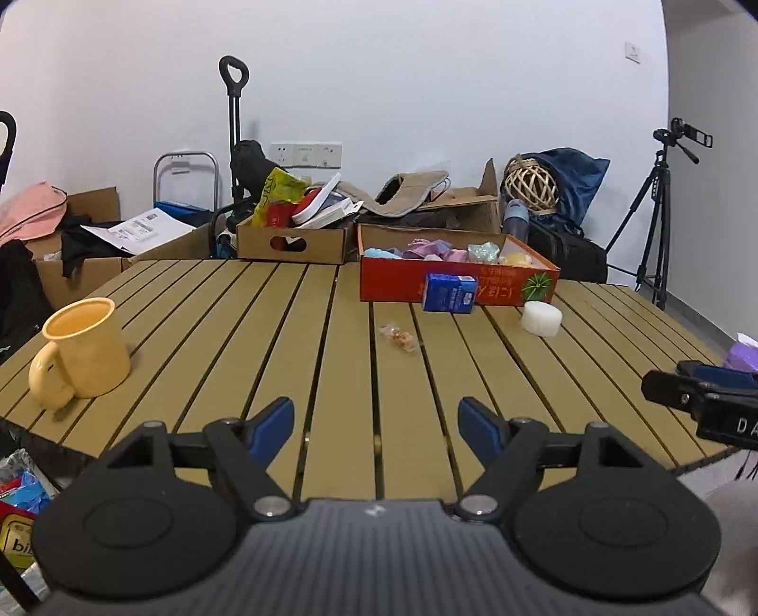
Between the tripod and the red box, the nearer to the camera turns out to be the red box.
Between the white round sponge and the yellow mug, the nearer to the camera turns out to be the yellow mug.
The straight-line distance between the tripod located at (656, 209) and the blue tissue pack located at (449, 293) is 101 centimetres.
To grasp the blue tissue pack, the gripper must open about 7 centimetres.
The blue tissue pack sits 49 centimetres from the camera.
